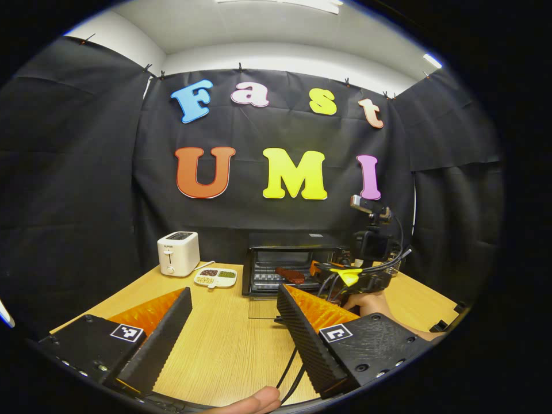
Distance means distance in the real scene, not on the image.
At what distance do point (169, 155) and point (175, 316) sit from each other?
91.6cm

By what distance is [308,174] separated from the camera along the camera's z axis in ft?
3.03

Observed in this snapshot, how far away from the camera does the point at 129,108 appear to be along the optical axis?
0.58 metres

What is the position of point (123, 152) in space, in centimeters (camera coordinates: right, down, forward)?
(-69.3, -30.9, 60.5)

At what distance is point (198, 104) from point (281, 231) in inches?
35.86

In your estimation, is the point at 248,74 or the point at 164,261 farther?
the point at 248,74

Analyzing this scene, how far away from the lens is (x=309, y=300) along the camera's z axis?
12.0cm

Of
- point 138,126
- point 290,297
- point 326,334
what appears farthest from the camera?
point 138,126

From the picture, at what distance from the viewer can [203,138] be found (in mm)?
831

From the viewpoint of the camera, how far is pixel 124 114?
1.823ft

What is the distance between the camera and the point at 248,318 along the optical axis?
39.1 cm

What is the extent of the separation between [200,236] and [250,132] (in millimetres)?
656

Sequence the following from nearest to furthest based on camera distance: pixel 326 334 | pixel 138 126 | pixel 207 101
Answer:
pixel 326 334 → pixel 138 126 → pixel 207 101

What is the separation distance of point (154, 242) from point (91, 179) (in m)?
0.49

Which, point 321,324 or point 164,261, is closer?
point 321,324

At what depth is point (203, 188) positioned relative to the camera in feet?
2.68

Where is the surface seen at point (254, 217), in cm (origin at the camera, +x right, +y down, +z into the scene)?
(-10.0, 5.7, 85.6)

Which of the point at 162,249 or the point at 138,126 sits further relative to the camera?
the point at 138,126

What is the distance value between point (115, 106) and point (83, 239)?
2.384ft

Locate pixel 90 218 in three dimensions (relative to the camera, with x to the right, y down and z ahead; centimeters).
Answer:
(-73.9, 4.8, 45.6)

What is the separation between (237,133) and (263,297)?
85.6cm

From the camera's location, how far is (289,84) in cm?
93.4

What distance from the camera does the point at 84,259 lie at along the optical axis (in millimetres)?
403
